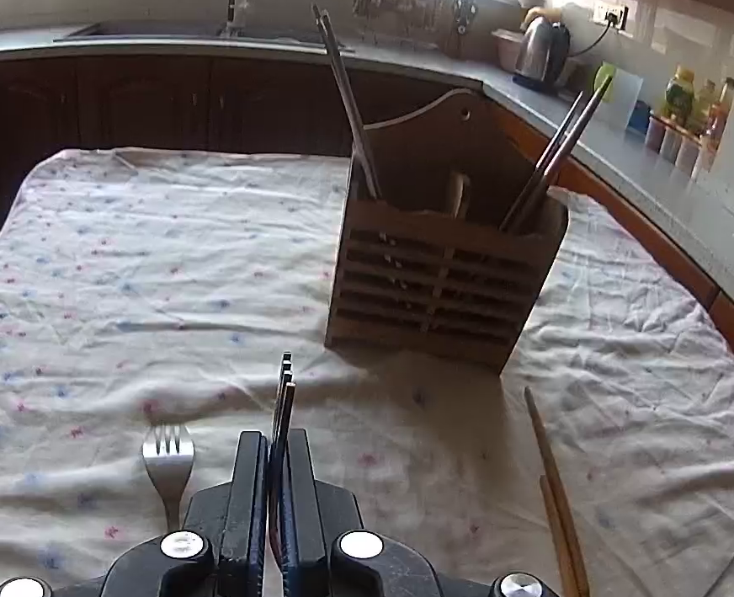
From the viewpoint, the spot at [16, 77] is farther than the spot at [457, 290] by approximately 66.9 centimetres.
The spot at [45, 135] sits 113.9 centimetres from the camera.
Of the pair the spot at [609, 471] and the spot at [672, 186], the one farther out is the spot at [672, 186].
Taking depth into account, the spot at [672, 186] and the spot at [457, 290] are 77.1 centimetres apart.
